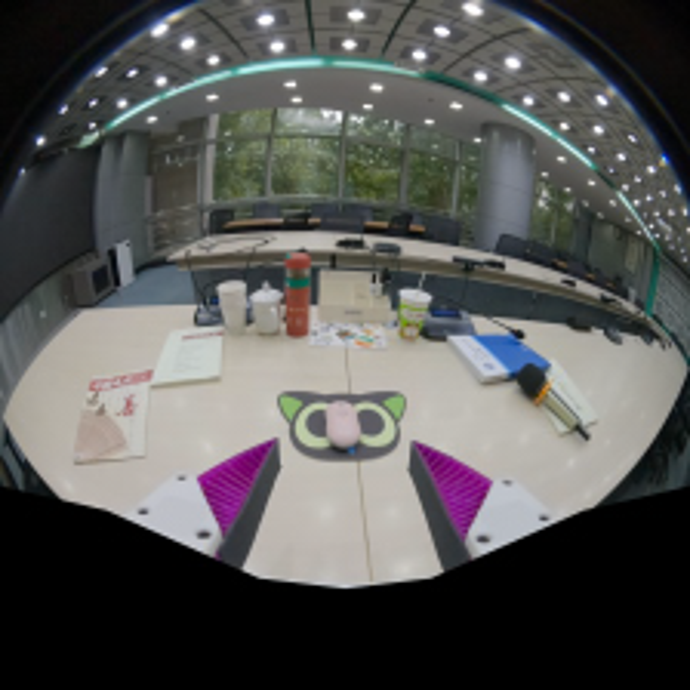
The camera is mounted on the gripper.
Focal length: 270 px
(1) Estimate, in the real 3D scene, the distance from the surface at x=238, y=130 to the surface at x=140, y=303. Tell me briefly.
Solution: The distance is about 3.76 m.
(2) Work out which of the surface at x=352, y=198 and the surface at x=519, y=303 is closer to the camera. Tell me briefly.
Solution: The surface at x=519, y=303 is nearer.
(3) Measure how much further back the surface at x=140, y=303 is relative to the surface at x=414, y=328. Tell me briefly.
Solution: Just about 1.91 m.
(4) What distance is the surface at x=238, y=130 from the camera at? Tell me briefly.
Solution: Depth: 3.60 m.
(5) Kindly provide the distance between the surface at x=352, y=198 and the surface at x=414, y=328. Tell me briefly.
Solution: Somewhere around 4.92 m.
